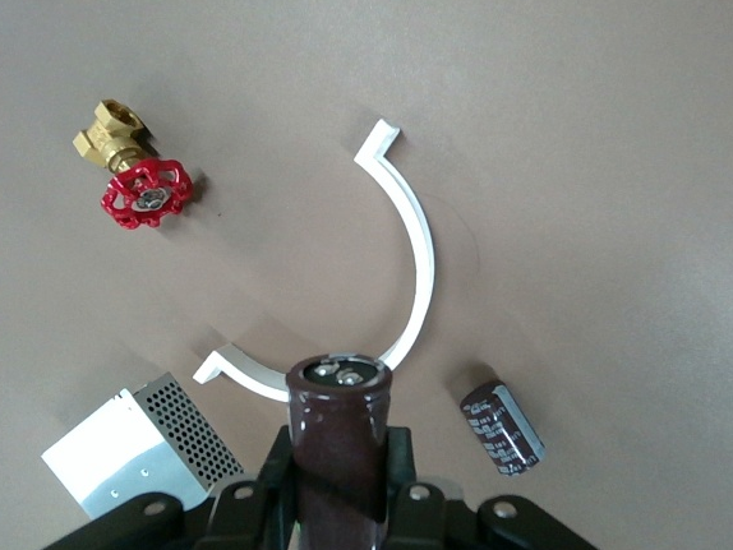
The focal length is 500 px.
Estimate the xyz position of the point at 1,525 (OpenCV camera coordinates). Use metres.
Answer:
(-0.311, 0.213, 0.420)

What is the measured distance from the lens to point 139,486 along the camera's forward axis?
0.33m

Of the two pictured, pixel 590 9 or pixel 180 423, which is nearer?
pixel 590 9

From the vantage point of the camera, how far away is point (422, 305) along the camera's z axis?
27.1cm

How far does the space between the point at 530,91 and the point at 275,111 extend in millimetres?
143

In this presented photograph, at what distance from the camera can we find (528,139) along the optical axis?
0.26m

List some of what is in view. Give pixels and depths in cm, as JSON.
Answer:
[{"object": "strip", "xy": [423, 262], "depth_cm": 26.6}, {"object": "red-handled brass valve", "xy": [134, 176], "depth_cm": 27.2}, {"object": "upright dark brown capacitor", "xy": [340, 408], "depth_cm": 12.5}]

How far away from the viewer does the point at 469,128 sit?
268 millimetres

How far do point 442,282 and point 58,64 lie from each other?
0.918 feet

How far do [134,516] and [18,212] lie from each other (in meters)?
0.33

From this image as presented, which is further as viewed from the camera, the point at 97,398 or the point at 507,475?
the point at 97,398

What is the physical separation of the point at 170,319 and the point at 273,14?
0.669 feet

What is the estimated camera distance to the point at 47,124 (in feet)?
1.08

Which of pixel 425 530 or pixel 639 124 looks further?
pixel 639 124

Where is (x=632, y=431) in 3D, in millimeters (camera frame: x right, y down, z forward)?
(155, 91, 281)

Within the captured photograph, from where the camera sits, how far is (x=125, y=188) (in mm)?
272

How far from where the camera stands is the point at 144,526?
0.338 ft

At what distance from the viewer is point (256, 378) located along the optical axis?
30.8cm
